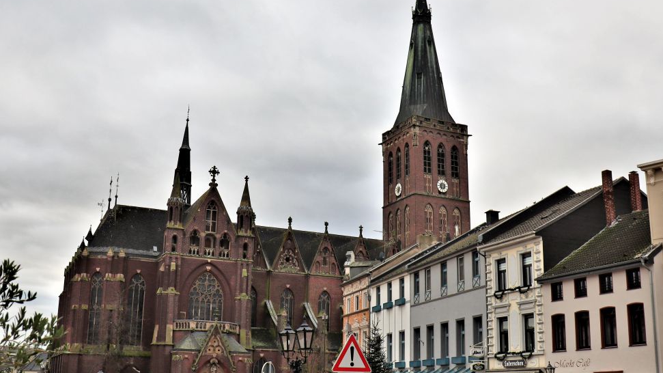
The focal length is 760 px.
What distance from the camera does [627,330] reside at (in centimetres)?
3107

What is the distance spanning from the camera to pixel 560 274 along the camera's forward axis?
3479 centimetres

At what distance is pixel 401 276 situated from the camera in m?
50.9

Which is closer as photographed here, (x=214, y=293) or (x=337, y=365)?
(x=337, y=365)

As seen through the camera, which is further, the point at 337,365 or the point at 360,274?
the point at 360,274

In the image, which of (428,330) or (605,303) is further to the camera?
(428,330)

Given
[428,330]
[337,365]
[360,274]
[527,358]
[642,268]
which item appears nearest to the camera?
[337,365]

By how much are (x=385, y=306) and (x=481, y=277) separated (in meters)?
13.1

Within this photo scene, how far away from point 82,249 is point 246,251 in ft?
54.3

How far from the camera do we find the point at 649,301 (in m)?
30.2

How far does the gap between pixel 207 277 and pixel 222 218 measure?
6.31 metres

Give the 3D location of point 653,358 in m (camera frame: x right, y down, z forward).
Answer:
(12.71, 6.80, 29.68)

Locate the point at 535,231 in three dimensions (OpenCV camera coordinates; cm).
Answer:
(991, 221, 3663)

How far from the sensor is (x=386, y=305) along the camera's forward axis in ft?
171

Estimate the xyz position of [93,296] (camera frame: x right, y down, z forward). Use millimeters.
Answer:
(-23733, 10988, 75133)

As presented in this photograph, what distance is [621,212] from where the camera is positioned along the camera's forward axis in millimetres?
39917

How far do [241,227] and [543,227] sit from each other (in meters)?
46.8

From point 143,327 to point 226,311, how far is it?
27.4 feet

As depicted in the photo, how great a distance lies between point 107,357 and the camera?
69797 mm

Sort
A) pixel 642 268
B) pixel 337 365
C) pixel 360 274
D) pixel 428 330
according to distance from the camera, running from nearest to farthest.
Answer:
1. pixel 337 365
2. pixel 642 268
3. pixel 428 330
4. pixel 360 274

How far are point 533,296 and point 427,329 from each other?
1086 cm

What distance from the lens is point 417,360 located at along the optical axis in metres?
46.6

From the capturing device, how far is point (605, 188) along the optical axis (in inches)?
1544
